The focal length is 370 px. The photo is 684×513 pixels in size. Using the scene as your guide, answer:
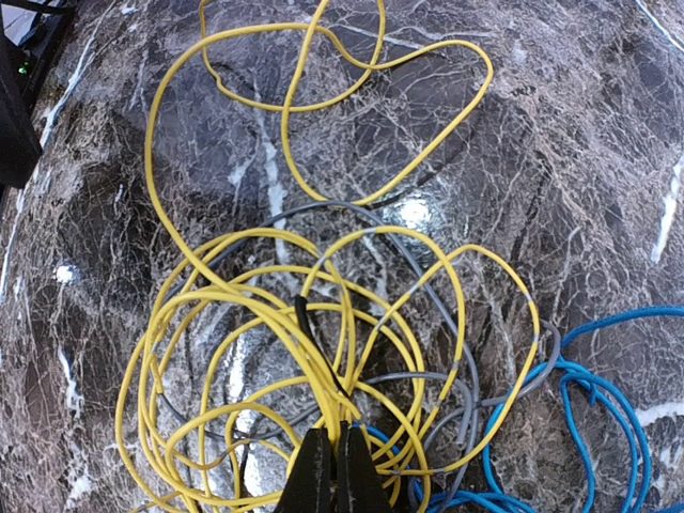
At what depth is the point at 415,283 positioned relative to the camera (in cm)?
11.0

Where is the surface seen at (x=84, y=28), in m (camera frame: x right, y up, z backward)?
(-0.199, 0.184, -0.208)

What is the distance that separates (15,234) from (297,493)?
0.209m

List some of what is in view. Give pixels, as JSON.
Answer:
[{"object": "grey cable", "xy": [471, 393]}, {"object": "blue cable", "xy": [487, 459]}]

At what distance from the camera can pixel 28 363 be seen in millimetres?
132

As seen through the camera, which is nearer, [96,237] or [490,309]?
[490,309]

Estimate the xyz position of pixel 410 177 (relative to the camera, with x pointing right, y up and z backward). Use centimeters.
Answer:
(2.7, 2.7, -12.0)

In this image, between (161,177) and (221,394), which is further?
(161,177)

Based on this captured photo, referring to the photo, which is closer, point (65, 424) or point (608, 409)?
point (608, 409)

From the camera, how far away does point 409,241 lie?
0.375ft

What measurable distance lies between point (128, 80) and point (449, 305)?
0.197m

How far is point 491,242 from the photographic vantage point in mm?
109

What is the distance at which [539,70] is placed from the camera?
12.3 cm

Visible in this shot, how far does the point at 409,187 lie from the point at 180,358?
0.325ft

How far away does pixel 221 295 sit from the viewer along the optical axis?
0.091 metres

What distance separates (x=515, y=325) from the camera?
0.331 feet

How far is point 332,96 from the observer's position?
135 mm

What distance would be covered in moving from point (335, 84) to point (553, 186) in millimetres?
92
